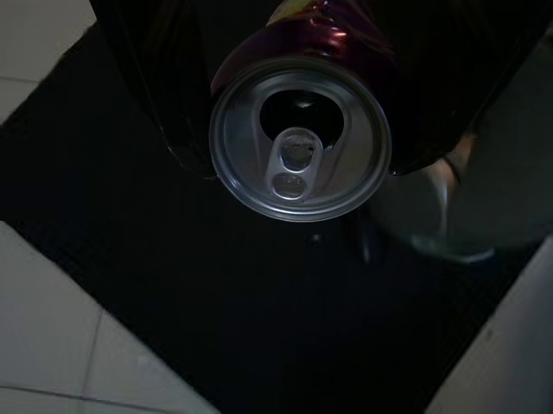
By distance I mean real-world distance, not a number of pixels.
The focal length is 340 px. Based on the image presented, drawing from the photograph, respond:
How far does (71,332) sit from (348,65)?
2.522ft

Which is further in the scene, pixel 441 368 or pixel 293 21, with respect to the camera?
pixel 441 368

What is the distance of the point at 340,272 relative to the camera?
633 millimetres

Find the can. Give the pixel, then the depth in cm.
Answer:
(300, 139), 8.1 cm

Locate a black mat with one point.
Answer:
(259, 327)

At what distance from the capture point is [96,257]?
26.01 inches

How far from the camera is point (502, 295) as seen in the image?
2.050ft

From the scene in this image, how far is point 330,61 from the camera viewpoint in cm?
7.3

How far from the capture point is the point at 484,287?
624 mm

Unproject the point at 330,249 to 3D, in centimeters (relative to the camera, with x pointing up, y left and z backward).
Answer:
(-7.0, -10.1, -63.7)

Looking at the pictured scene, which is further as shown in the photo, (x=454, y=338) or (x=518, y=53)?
(x=454, y=338)

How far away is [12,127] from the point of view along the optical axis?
695 mm

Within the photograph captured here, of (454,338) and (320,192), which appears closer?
(320,192)

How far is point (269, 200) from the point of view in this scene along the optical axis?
3.87 inches

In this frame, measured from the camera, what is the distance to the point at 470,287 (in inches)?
24.62

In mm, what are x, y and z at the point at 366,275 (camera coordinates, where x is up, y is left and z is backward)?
(-117, -167, -629)

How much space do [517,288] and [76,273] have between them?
2.742 feet

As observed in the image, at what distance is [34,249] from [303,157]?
2.508ft

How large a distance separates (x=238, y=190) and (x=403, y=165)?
0.045m
